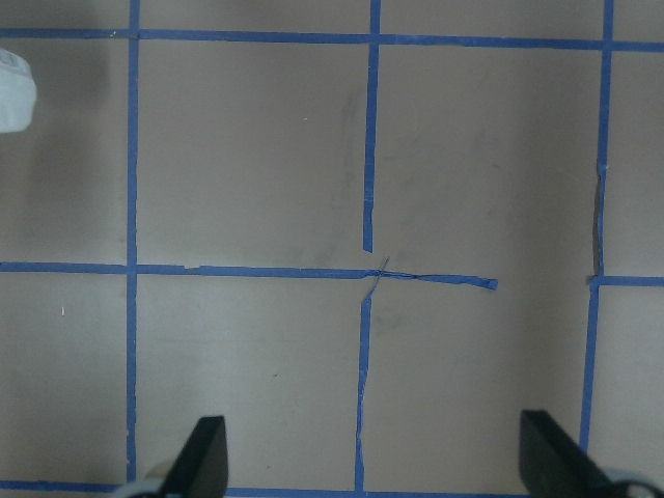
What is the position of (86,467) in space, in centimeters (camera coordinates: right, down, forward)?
(-26.0, 22.8, 50.5)

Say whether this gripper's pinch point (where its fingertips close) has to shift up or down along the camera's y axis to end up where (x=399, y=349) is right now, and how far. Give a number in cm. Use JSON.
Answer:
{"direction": "down", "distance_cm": 4.4}

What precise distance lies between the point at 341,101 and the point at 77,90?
0.268 m

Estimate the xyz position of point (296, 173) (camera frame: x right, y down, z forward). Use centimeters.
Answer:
(-3.8, -7.8, 49.1)

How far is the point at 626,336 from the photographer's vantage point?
0.498 meters

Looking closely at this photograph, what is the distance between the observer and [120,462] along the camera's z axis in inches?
19.88

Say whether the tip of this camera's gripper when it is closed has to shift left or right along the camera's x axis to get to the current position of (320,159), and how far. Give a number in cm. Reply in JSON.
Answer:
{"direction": "left", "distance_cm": 2.6}

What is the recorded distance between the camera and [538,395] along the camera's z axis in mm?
501

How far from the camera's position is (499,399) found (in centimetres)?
50.1

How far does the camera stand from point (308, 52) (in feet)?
1.590

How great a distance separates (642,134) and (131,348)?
568 mm

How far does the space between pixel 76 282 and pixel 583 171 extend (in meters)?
0.532

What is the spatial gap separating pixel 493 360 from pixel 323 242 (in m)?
0.215

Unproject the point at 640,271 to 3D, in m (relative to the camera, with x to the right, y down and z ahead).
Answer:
(0.316, 0.021, 0.495)

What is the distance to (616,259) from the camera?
1.621ft

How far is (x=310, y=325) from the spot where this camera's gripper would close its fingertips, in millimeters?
340

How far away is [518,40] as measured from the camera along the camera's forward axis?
0.483 m

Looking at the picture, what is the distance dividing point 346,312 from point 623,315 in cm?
28.6

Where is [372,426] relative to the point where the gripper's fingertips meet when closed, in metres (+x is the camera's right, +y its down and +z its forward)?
(0.029, 0.126, 0.342)

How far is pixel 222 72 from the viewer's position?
1.594 feet

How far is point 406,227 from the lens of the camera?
19.41 inches

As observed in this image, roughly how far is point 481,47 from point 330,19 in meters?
0.155
